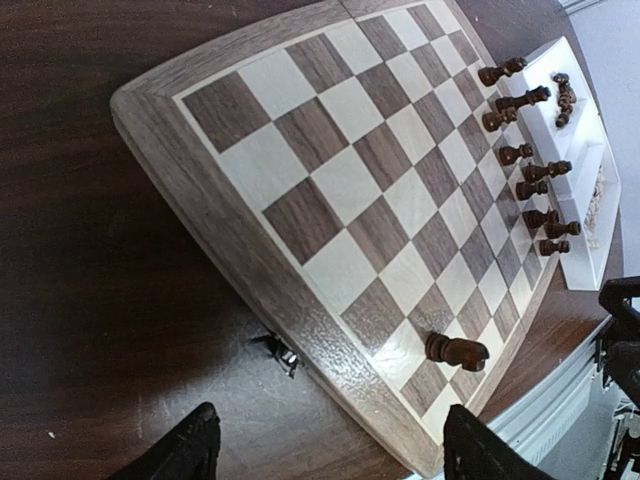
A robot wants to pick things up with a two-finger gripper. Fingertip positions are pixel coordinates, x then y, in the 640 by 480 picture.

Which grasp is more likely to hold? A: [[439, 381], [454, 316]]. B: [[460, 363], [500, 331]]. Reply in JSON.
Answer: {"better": "A", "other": "misses"}

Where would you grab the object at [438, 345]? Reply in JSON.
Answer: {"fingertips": [[436, 387], [454, 310]]}

